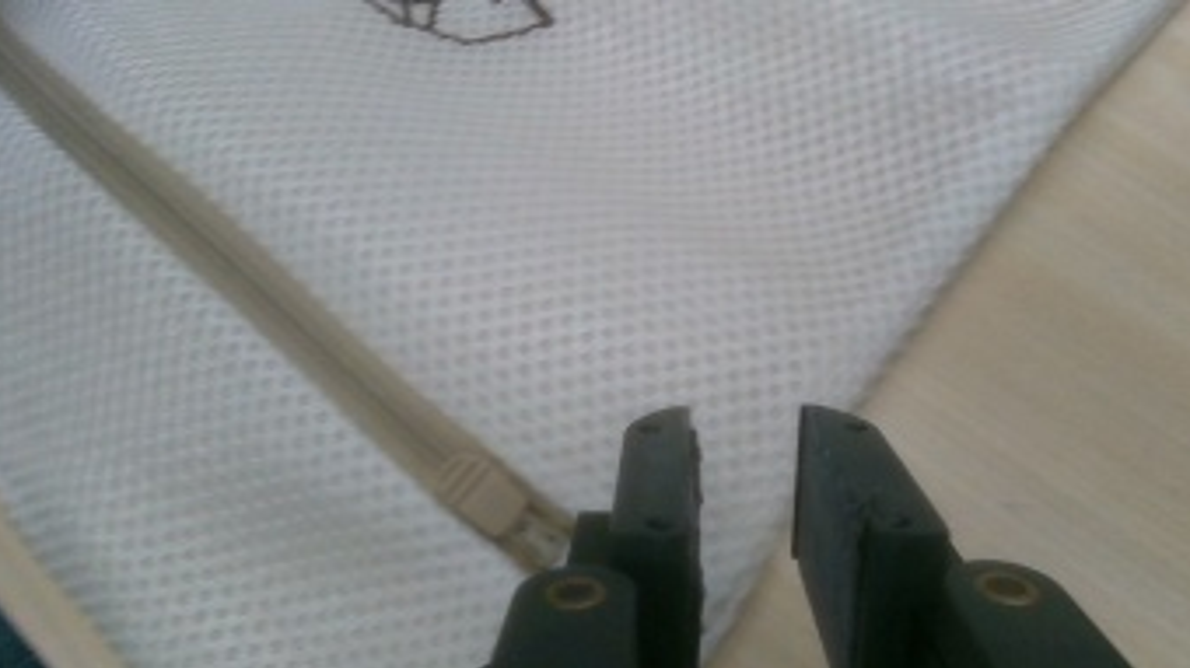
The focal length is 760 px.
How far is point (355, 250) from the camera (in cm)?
16.4
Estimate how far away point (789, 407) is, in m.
0.147
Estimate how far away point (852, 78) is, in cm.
17.4
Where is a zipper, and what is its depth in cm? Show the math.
Pixel: (432, 445)
Edges: (231, 300), (270, 255)
Size in the image = √((270 − 231)² + (300 − 255)²) = 60 px
Real size ≈ 1.3 cm
Distance from the camera = focal length × real size / size in the image = 760 × 1.3 / 60 = 16.5 cm
